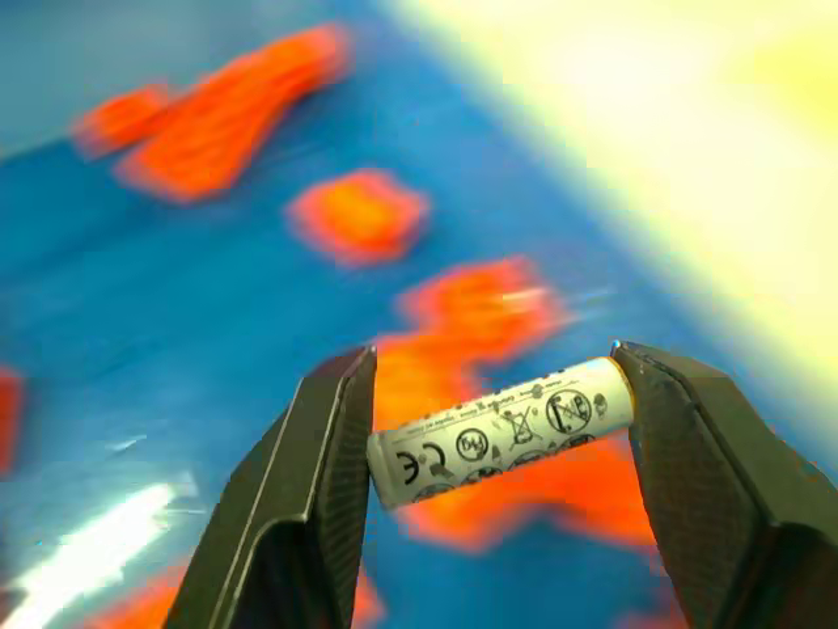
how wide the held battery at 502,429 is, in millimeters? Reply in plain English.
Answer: In reality, the held battery at 502,429 is 13 millimeters wide.
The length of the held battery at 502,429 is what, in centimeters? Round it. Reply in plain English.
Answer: The overall length of the held battery at 502,429 works out to 5 centimeters.
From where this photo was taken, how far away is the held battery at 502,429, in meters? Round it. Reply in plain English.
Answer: Looking through the camera, the held battery at 502,429 is about 0.09 meters away.
